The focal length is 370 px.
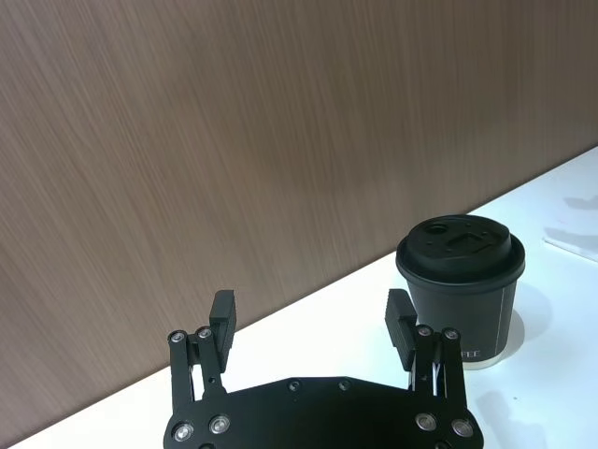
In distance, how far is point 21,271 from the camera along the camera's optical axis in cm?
31.0

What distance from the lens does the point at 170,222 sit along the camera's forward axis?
35.1cm

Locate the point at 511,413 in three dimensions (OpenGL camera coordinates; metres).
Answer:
(0.149, -0.131, -0.255)

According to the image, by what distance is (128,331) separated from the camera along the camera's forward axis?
1.197ft

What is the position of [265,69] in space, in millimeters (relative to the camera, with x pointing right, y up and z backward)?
(-30, 148, -346)

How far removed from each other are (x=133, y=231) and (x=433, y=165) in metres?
0.360

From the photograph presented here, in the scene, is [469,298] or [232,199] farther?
[232,199]

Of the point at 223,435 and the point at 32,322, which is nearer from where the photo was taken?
the point at 223,435

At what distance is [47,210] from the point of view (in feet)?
1.000

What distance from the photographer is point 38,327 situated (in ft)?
1.078

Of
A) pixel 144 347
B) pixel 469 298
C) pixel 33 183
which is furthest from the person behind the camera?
pixel 144 347

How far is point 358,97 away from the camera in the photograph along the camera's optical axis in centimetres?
39.6

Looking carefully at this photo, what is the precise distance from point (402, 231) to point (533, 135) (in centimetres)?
25.8

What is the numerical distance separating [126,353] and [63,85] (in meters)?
0.254

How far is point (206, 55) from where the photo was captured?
32.1 cm

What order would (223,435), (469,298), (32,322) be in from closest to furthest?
1. (223,435)
2. (469,298)
3. (32,322)

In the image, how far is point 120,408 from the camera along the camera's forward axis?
1.185ft

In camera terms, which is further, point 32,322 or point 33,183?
point 32,322

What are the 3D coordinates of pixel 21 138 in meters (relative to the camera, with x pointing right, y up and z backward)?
(-0.215, 0.068, -0.284)

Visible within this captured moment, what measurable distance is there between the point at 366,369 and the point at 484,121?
0.361 metres

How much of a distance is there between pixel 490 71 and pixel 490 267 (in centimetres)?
33.3

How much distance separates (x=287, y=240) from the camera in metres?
0.411

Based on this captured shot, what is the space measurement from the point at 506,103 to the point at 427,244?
33.6 cm
